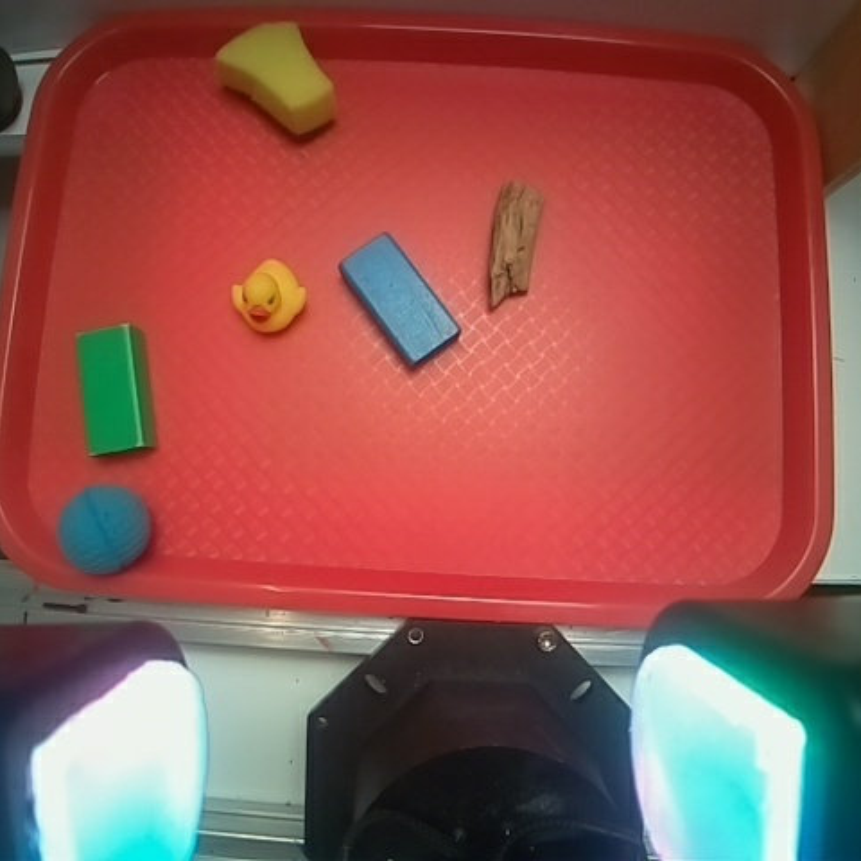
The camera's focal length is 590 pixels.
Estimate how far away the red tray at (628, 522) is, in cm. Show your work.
Real size ≈ 41.0 cm
Edge pixels: (1, 290), (827, 343)
Size in pixels = √((827 - 1)² + (343 - 290)²) = 828 px
Distance from the camera = focal length · real size / size in pixels = 590 · 41.0 / 828 = 29.2 cm
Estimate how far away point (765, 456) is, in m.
0.287
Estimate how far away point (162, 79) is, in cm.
30.5
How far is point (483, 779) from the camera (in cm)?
18.9
